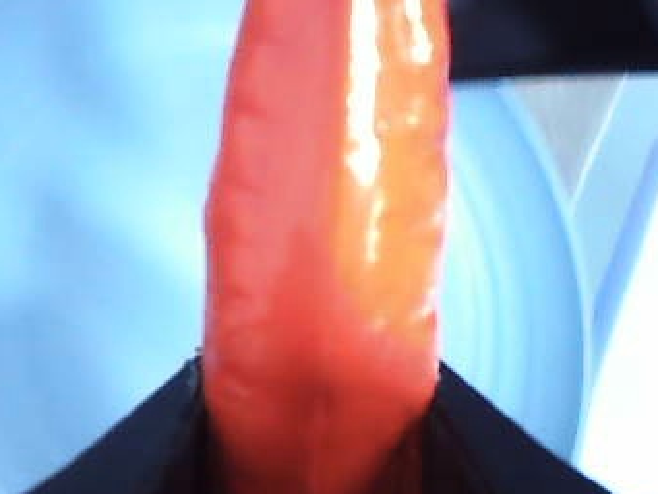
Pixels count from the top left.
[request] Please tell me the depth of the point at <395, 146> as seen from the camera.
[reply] 10.1 cm
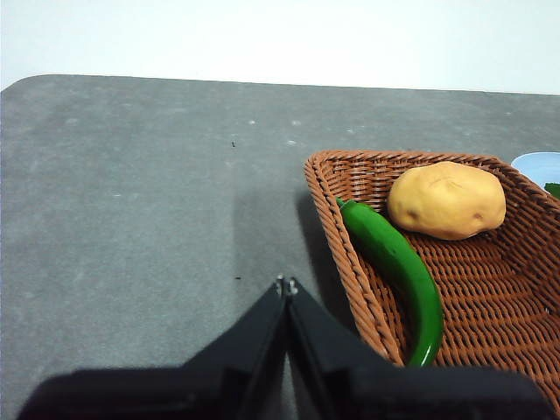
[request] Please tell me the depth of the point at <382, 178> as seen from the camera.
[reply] 37.1 cm
